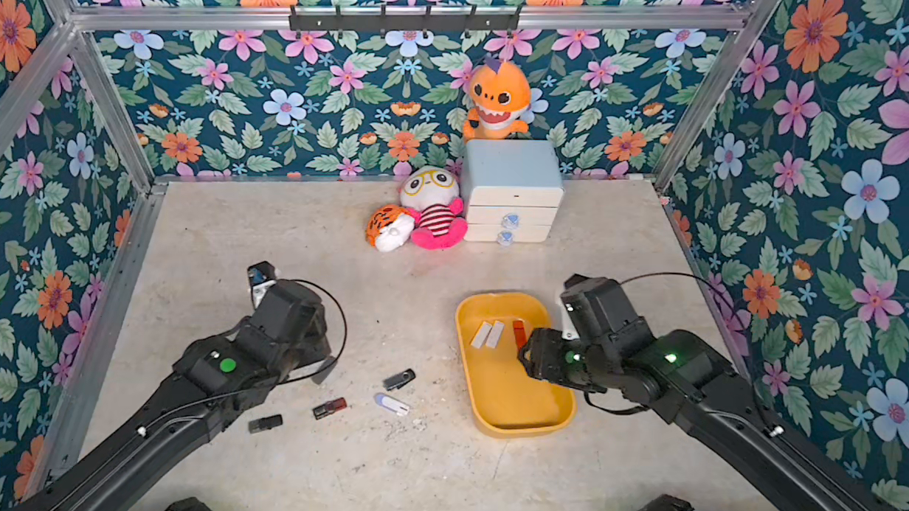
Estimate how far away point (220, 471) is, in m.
0.835
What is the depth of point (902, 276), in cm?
71.1
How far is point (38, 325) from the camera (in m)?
0.919
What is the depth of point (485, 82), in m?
0.988
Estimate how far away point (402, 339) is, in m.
0.978
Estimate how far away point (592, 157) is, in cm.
122.5
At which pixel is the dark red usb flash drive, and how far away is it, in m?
(327, 408), 0.891 m
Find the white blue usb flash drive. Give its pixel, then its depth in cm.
(386, 402), 89.7 cm
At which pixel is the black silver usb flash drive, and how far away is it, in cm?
(399, 379), 92.3 cm
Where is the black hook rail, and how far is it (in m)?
(383, 22), 0.933 m
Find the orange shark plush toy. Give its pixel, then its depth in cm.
(499, 97), 98.3 cm
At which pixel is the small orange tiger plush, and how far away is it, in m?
(388, 227), 1.063 m
